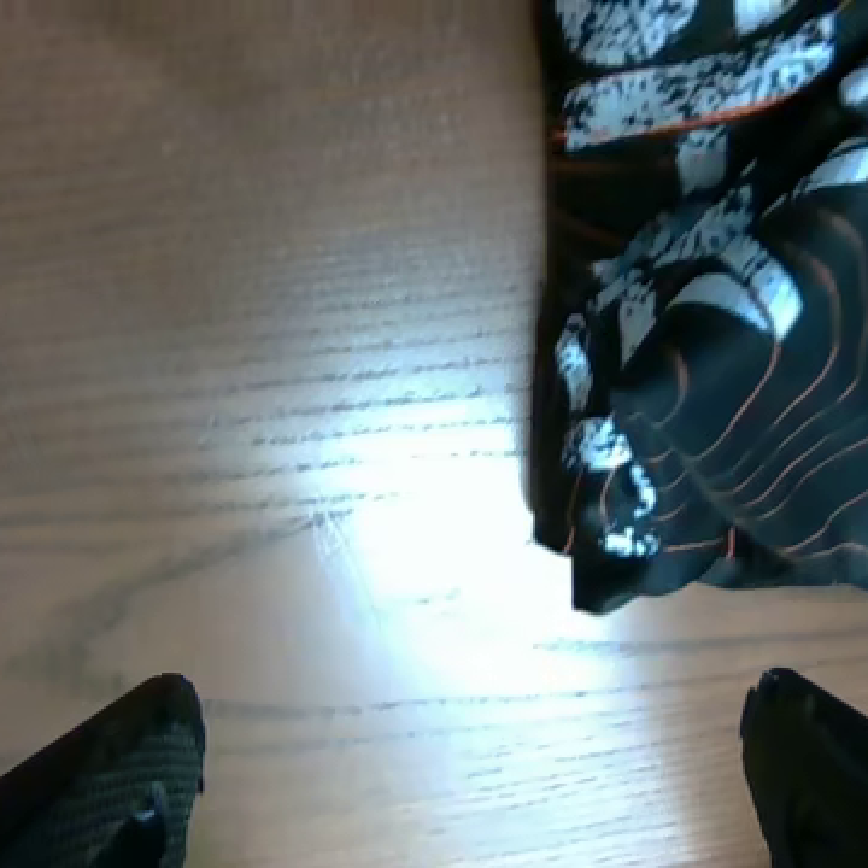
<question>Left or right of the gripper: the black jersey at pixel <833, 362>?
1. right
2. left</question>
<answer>1. right</answer>
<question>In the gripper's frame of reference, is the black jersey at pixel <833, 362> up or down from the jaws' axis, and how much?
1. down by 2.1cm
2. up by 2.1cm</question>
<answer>2. up by 2.1cm</answer>
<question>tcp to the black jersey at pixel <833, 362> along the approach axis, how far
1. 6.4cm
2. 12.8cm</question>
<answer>1. 6.4cm</answer>
